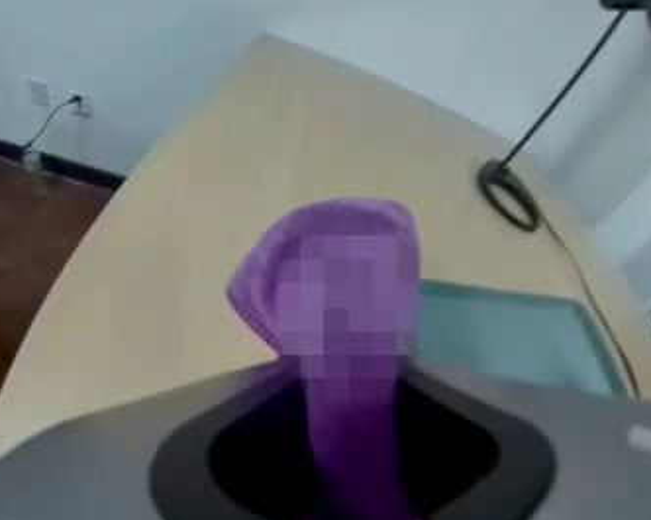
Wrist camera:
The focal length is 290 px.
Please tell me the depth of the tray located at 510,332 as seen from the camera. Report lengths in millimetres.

About 287 millimetres from the camera.

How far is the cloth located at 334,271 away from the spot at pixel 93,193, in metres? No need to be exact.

Estimated: 1.30 metres.

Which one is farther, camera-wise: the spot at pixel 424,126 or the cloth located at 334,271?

My answer is the spot at pixel 424,126.

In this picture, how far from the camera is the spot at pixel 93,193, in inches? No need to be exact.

About 38 inches from the camera.

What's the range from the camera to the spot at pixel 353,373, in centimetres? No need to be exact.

The depth is 9 centimetres.

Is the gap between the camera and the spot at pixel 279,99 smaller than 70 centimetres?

Yes.

